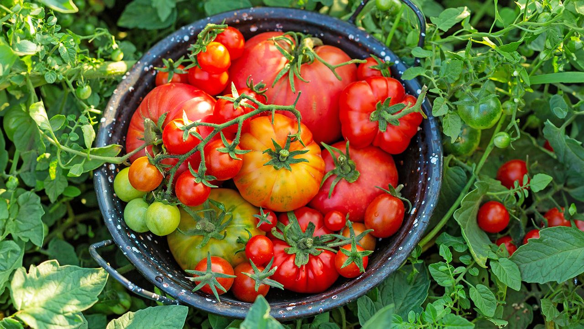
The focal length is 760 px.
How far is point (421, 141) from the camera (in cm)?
66.6
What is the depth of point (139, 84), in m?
0.68
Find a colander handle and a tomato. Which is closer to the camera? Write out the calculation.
Colander handle: pixel (123, 278), depth ≈ 59.6 cm
Tomato: pixel (312, 91), depth ≈ 67.2 cm
Comparison: 59.6 < 67.2
Answer: colander handle
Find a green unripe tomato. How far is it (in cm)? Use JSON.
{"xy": [463, 141], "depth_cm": 69.2}
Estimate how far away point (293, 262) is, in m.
0.64
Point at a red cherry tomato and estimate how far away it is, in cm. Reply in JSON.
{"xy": [384, 215], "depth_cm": 64.1}
